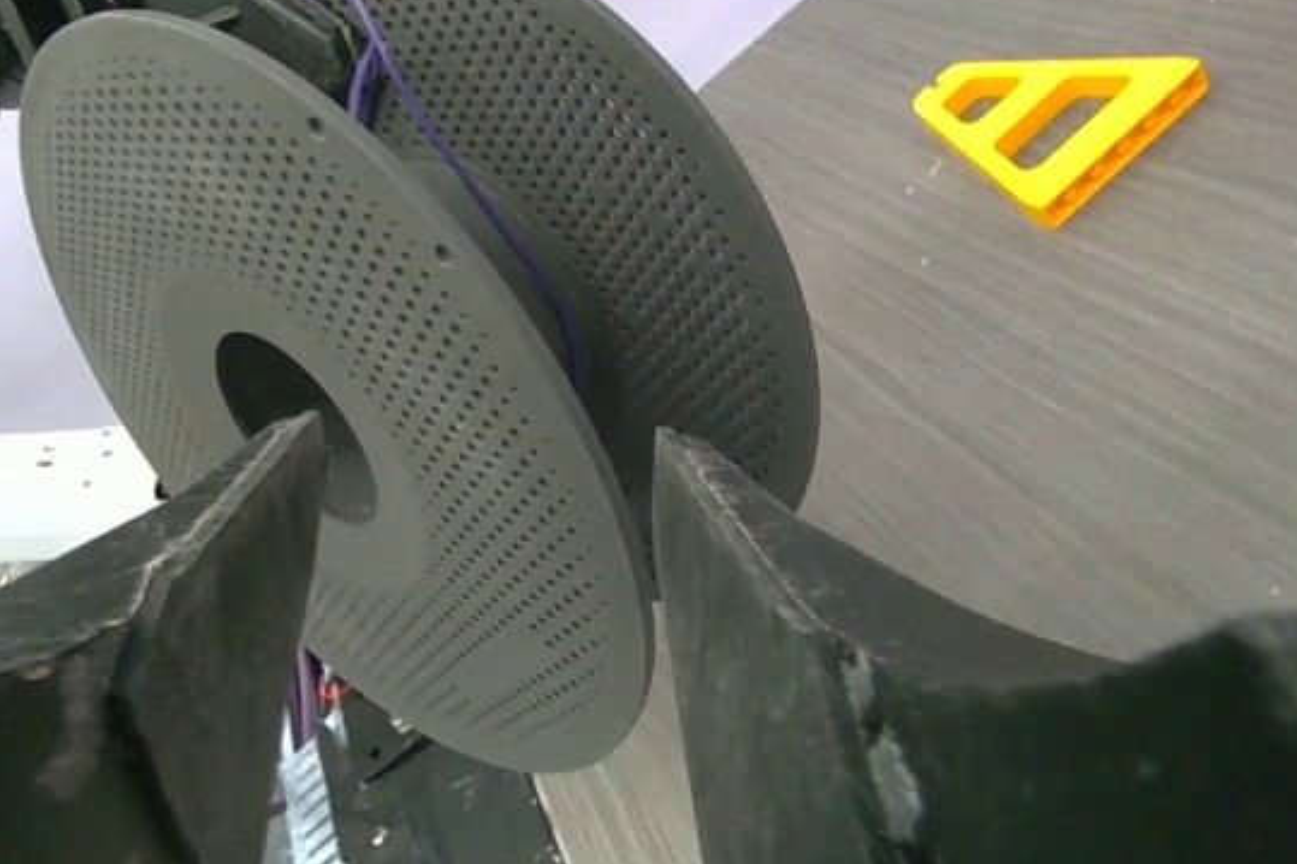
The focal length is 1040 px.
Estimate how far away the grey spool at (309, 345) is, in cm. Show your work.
Physical span ≈ 18.0 cm
Edges: (48, 44), (633, 718)
Span in pixels = √((633 − 48)² + (718 − 44)²) = 892 px
Depth = focal length × physical span / span in pixels = 1040 × 18.0 / 892 = 21.0 cm
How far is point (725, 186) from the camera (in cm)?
20.4
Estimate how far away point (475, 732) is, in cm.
23.6
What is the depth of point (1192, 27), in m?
0.49
